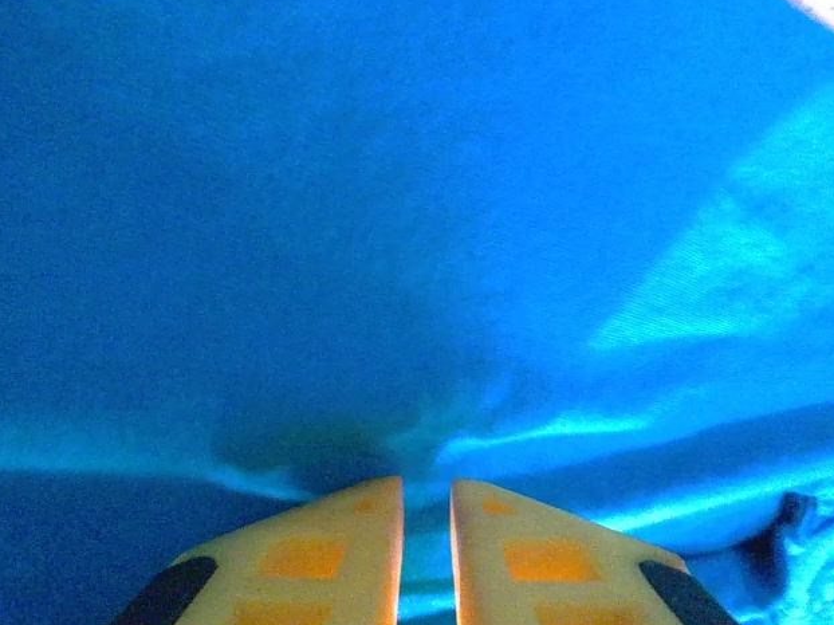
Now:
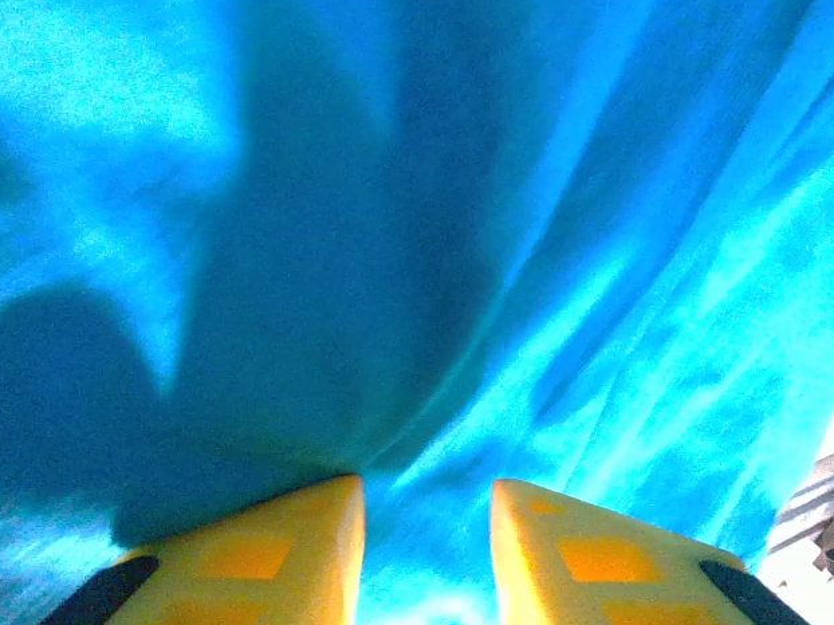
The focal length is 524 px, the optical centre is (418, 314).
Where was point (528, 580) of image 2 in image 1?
on the gripper
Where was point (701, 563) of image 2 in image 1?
on the gripper
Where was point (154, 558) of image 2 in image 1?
on the gripper
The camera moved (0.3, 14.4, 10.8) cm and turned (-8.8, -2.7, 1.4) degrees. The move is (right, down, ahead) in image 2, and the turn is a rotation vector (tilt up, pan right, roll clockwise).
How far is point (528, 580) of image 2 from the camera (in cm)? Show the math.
Match in image 1: it moves with the camera, so can't triangulate
Depth ≈ 6.3 cm
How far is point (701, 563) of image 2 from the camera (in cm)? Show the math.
Match in image 1: it moves with the camera, so can't triangulate
Depth ≈ 6.2 cm
